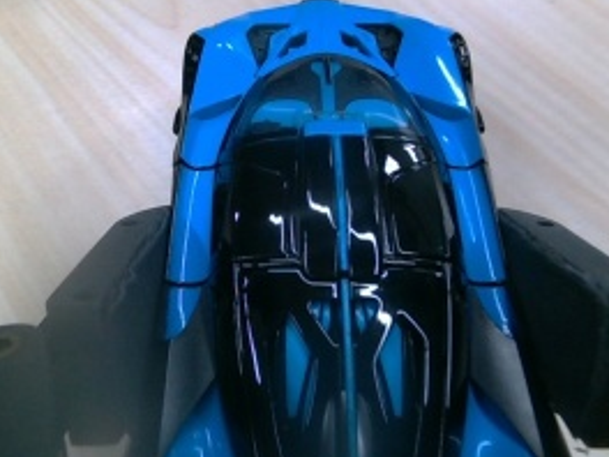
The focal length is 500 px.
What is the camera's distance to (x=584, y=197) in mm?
145

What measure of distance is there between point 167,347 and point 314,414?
0.024m

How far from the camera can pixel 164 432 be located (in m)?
0.068

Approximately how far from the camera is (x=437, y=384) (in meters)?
0.072

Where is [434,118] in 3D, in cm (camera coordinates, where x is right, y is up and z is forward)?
(2.3, 1.9, 8.9)

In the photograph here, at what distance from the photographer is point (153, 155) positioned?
5.87 inches

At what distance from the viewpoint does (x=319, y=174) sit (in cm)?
7.9

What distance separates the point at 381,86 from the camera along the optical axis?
87 millimetres

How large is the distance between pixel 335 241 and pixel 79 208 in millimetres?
97

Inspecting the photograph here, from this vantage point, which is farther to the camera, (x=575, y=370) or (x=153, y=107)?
(x=153, y=107)

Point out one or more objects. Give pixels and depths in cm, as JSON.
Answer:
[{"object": "blue toy car", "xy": [333, 248], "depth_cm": 7.5}]

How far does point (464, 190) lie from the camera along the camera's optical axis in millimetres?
84

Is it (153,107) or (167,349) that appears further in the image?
(153,107)

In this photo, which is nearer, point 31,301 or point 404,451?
point 404,451

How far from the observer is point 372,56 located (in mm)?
91

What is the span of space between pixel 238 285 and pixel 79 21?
0.144 m

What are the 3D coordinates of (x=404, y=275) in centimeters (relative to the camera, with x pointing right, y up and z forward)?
(1.5, -0.7, 7.5)
